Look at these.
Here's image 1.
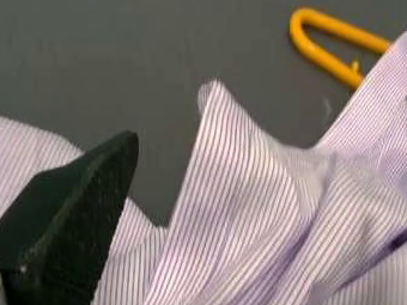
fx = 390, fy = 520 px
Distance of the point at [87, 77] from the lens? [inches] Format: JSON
{"value_in": 10.5}

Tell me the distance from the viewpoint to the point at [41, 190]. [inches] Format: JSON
{"value_in": 3.9}

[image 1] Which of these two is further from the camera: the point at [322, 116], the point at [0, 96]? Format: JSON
{"value": "point at [322, 116]"}

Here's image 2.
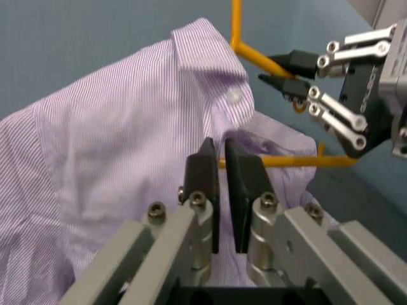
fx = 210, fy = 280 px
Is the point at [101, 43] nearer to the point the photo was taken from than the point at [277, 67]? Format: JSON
{"value": false}

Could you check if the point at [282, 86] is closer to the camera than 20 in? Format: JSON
{"value": true}

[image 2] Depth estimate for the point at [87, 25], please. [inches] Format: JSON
{"value_in": 19.4}

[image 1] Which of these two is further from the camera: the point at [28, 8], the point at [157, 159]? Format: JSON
{"value": "point at [28, 8]"}

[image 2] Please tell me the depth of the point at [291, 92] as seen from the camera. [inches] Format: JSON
{"value_in": 9.0}

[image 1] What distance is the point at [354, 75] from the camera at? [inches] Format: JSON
{"value_in": 12.3}

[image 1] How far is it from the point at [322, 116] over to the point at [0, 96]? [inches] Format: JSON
{"value_in": 8.4}

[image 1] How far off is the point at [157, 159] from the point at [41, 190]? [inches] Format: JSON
{"value_in": 5.6}

